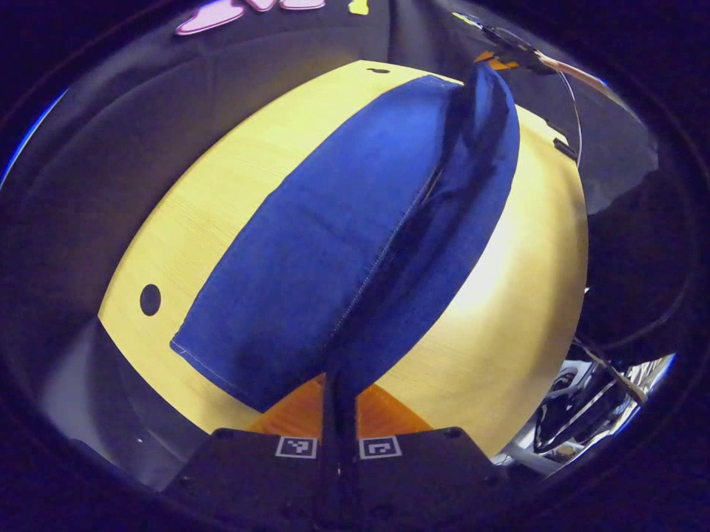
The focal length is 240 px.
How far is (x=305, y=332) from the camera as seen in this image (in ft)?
0.831

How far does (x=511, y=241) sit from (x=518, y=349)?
0.175 m

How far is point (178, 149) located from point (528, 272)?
600 millimetres

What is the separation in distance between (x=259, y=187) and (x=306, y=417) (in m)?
0.356

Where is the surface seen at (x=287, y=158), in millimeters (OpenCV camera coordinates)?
(-112, -209, 353)

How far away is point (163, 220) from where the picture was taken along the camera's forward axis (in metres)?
0.314

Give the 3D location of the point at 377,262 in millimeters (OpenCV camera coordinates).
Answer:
(27, -5, 279)

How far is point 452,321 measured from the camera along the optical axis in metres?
0.265

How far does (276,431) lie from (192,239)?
349mm

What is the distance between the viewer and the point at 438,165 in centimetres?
32.3

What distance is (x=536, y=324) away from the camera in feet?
0.852

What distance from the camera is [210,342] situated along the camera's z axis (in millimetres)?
247

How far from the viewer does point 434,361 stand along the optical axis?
25.1 centimetres

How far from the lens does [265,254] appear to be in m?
0.284

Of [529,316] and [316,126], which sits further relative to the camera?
[316,126]

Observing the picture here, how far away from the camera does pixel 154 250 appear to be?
0.300 m

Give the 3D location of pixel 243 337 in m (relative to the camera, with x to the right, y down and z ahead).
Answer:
(-0.133, 0.098, 0.251)

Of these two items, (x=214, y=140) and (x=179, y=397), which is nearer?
(x=179, y=397)

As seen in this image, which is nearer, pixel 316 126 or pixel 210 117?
pixel 210 117

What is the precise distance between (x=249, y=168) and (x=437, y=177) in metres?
0.309

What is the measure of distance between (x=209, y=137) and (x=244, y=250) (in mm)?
287
